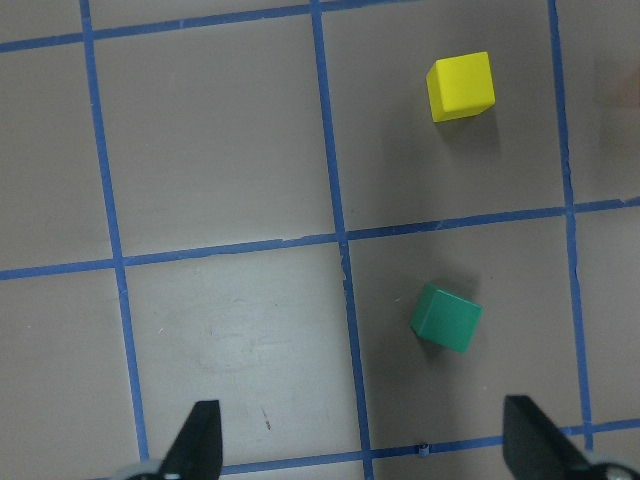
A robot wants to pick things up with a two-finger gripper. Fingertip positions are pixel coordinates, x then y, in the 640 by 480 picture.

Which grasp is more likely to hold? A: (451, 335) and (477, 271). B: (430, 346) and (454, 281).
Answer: B

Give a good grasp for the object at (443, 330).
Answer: [[404, 296], [479, 333]]

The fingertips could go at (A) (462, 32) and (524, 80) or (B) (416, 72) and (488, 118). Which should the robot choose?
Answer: B

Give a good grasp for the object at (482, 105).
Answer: [[426, 65], [483, 118]]

